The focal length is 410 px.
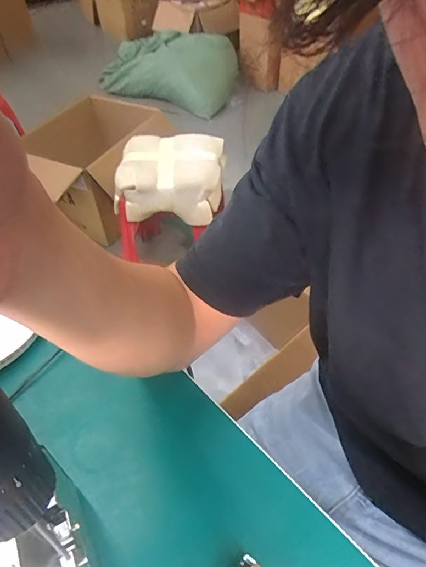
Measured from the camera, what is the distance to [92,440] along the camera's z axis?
34.4cm

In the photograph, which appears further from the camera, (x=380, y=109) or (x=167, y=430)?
(x=167, y=430)

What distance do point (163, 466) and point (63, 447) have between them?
8.6 cm

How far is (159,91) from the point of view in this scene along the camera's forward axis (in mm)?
2416

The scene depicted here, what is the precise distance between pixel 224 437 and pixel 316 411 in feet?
0.680

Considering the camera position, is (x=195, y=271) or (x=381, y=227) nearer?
(x=381, y=227)

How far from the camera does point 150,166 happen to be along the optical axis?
46.62 inches

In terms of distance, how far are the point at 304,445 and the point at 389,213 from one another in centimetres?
33.5

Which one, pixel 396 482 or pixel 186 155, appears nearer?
pixel 396 482

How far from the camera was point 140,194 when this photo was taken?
1.146m

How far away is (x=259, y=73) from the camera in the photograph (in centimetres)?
261.0

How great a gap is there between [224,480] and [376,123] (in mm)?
281

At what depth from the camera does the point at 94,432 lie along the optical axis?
349mm

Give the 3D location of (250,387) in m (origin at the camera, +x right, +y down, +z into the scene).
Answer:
(0.074, 0.204, 0.797)

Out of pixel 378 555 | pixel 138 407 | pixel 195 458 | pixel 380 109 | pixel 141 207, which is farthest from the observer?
pixel 141 207

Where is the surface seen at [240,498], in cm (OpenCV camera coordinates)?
(2.1, 16.4, 31.0)

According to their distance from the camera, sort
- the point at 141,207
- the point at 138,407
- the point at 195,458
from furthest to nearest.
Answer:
the point at 141,207 → the point at 138,407 → the point at 195,458

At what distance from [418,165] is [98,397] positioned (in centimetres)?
31.5

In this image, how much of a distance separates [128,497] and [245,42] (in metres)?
2.835

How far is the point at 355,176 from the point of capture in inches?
10.78

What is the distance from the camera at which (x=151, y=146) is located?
1.251 m

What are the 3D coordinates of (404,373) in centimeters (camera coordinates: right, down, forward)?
(14.2, 6.7, 30.2)

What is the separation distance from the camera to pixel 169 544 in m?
0.290
